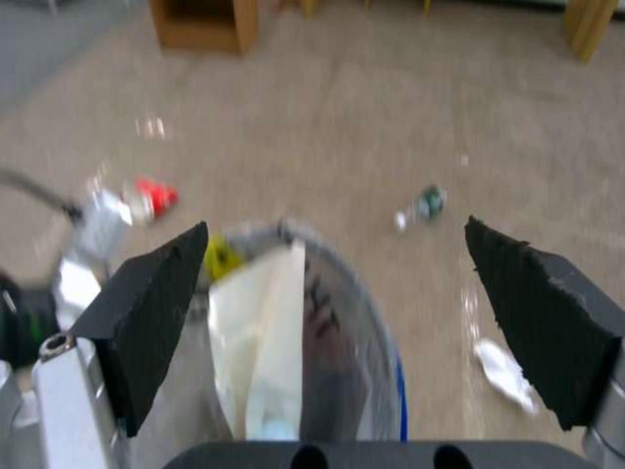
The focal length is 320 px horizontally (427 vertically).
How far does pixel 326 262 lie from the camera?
0.304 metres

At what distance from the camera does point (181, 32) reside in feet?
4.816

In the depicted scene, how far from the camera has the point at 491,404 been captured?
26.56 inches

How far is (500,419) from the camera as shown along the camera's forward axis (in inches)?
25.96

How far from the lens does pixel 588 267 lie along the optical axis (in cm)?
86.4

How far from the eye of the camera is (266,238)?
31.7 cm

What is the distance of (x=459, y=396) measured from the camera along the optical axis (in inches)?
26.94

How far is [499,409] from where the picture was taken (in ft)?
2.198

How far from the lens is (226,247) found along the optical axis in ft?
1.046
